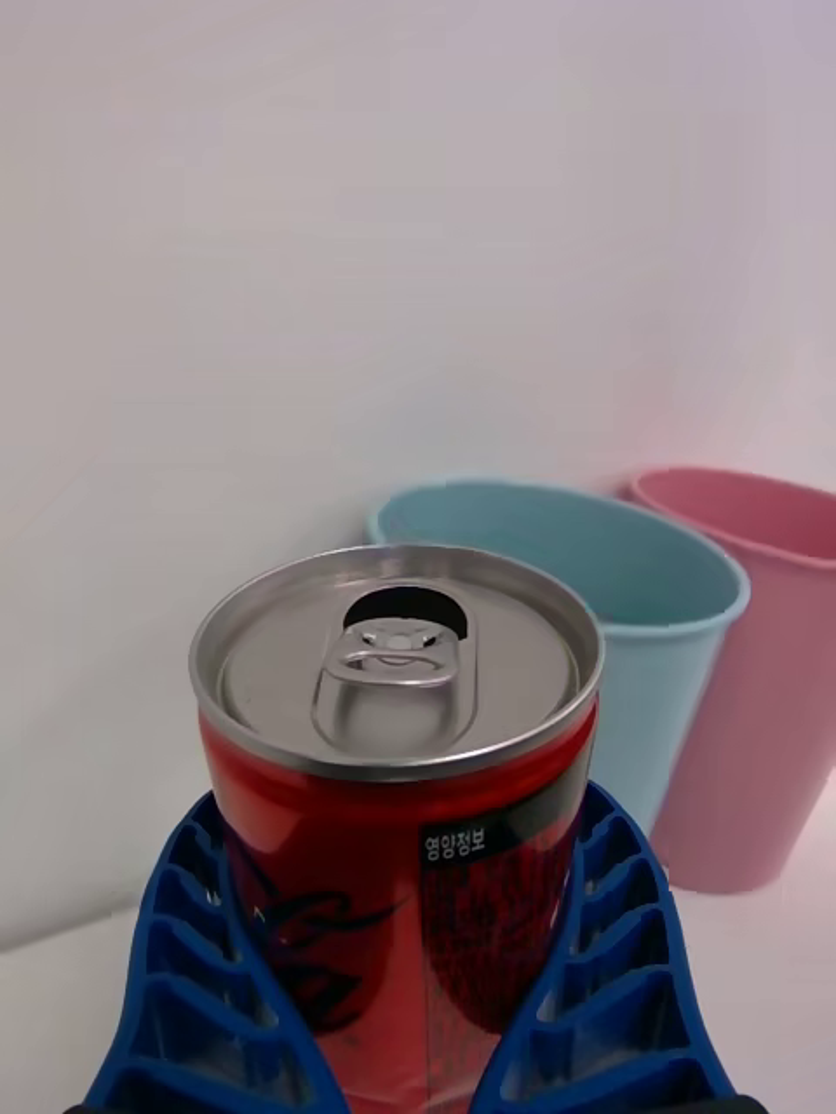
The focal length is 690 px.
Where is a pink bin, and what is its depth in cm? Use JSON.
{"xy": [765, 737], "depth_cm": 36.4}
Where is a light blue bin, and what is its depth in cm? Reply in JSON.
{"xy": [662, 610], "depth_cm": 34.4}
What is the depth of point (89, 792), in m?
0.331
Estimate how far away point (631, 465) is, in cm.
43.3
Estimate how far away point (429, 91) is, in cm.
28.3
